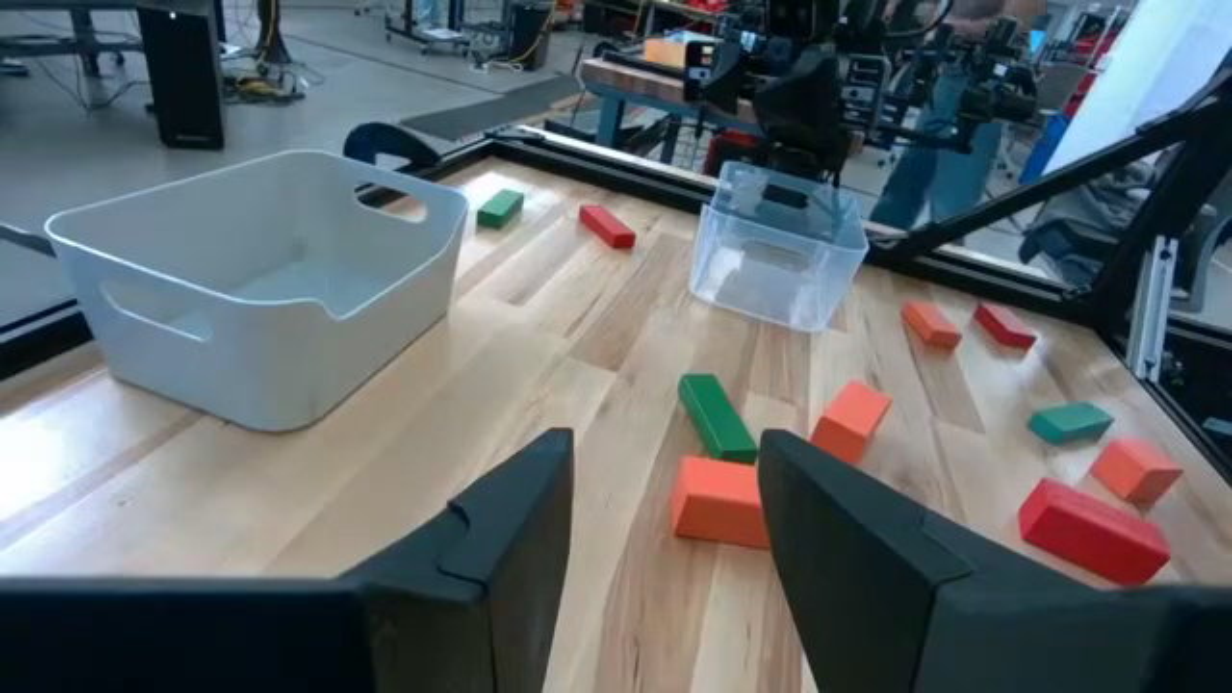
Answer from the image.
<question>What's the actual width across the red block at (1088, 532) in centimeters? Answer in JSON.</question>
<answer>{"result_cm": 3.7}</answer>
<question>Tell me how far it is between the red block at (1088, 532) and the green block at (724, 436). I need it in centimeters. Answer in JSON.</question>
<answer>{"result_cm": 20.7}</answer>
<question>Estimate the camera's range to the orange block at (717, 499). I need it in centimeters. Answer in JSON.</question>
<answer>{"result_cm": 29.9}</answer>
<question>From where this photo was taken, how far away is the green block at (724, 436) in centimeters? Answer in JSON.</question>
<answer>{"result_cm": 36.5}</answer>
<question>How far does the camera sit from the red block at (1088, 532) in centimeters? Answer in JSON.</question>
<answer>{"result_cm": 34.3}</answer>
